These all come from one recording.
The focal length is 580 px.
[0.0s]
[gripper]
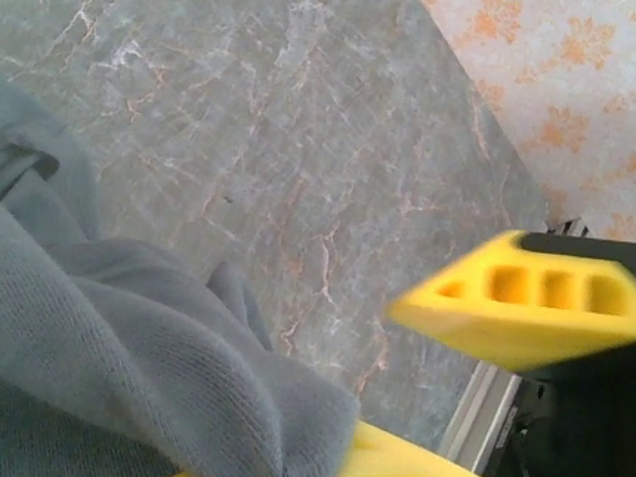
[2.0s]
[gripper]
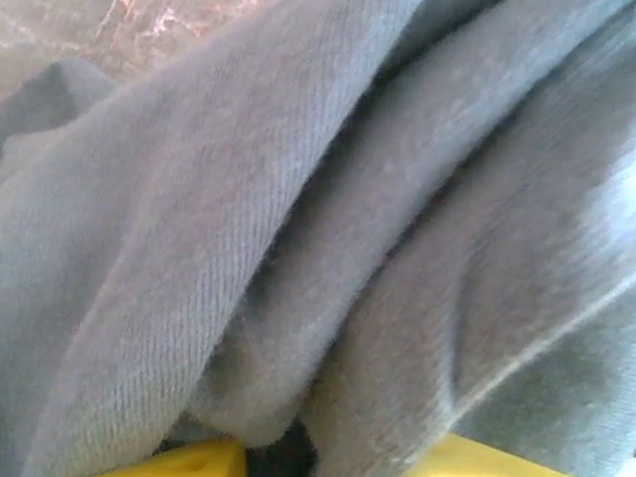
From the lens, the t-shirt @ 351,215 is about 67 mm away.
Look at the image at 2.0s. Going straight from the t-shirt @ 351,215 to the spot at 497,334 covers 20 mm.
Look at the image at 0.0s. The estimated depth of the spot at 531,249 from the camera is 156 mm.
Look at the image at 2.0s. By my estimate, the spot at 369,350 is 69 mm from the camera.
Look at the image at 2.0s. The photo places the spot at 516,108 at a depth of 63 mm.
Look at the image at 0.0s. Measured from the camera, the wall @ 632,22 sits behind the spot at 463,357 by 95 mm.
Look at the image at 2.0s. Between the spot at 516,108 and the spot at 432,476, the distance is 45 mm.
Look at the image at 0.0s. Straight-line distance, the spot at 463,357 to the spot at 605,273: 325 mm.
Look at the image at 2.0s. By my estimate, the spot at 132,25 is 365 mm from the camera.
